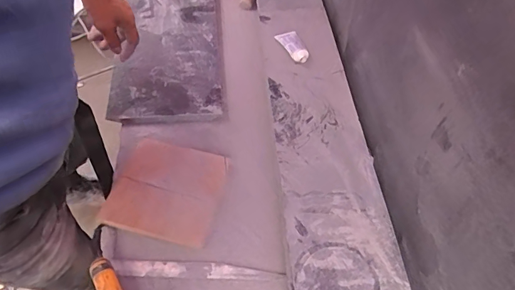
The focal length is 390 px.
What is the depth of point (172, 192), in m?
0.650
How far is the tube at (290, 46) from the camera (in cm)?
75.6
